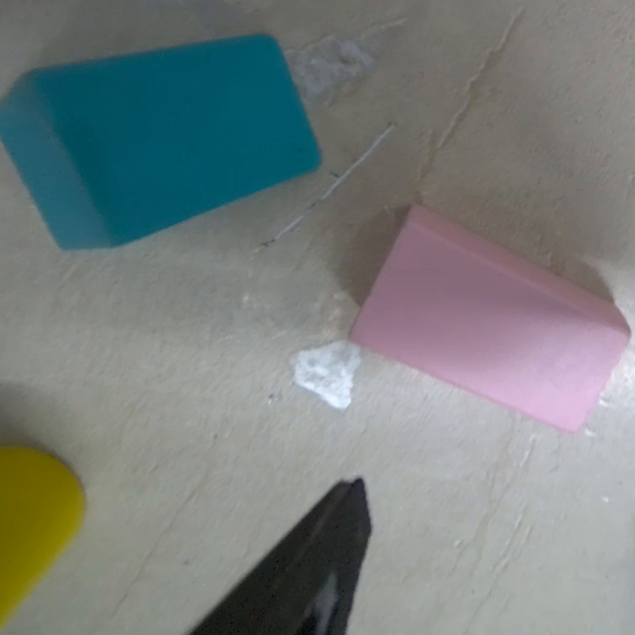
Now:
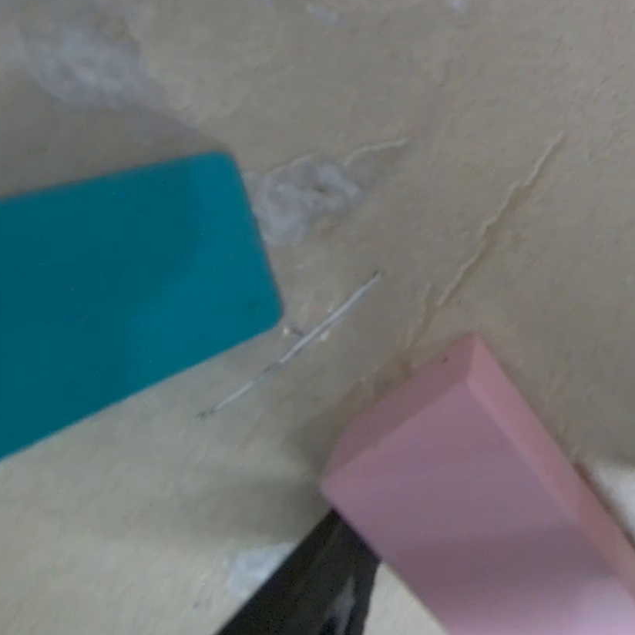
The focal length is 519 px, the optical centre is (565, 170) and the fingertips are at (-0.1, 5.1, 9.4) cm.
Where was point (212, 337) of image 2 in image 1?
[275, 170]
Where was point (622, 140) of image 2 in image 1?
[566, 11]
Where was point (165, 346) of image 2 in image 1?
[244, 169]
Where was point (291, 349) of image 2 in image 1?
[330, 188]
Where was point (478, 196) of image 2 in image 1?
[462, 59]
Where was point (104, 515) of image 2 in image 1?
[195, 330]
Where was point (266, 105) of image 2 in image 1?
out of view
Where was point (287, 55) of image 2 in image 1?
out of view
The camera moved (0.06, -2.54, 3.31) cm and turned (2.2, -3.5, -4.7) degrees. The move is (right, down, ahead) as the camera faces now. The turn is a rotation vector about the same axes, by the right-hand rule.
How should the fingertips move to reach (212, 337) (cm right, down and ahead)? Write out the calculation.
Match in image 1: (275, 170)
Lens distortion: small
Without the rotation = (275, 170) rotated by (-2.2, 3.5, 4.7) degrees = (315, 168)
Parallax in y = 168 − 337 = -169 px
Pixels from centre = 168 − 170 = -2 px
Depth = (focal length × move down − pixels from centre × move ahead) / parallax = (519 × (-2.54) − (-2) × 3.31) / (-169) = (-1318.26 − (-6.62)) / (-169) = -1311.64 / (-169) = 7.8 cm
Right of the camera ≈ -5.3 cm
Down from the camera ≈ 2.3 cm
From the fingertips = (right, down, depth) − fingertips = (-5.3, 2.3, 7.8) − (-0.1, 5.1, 9.4) = (-5.2, -2.8, -1.6) cm
Between the fingers? no
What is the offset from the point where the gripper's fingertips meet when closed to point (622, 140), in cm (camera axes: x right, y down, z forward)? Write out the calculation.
Match in image 1: (566, 11)
Lens distortion: small, but non-square pixels can throw off triangulation
Depth by eye ≈ 9.2 cm
Right of the camera = (x − centre x) × depth / focal length = (622 − 565) × 9.2 / 519 = 1.0 cm
Down from the camera = (y − centre y) × depth / focal length = (140 − 170) × 9.2 / 519 = -0.5 cm
From the fingertips = (right, down, depth) − fingertips = (1.0, -0.5, 9.2) − (-0.1, 5.1, 9.4) = (1.1, -5.6, -0.2) cm
Between the fingers? no
